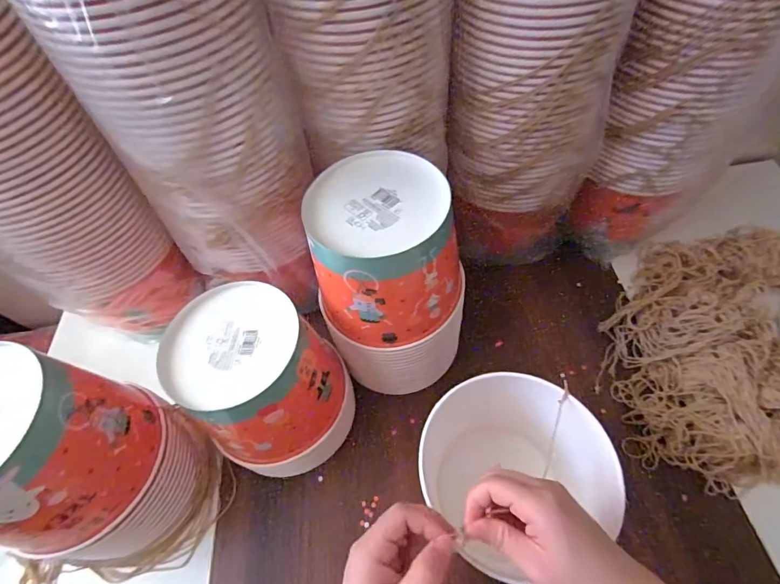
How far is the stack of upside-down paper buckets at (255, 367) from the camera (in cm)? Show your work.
Endpoints: (187, 304), (332, 455)
True size ≈ 22.6 cm
Size in the image = √((332 - 187)² + (455 - 304)²) = 209 px
Focal length ≈ 410 px
Depth = focal length · true size / size in the image = 410 · 22.6 / 209 = 44.3 cm
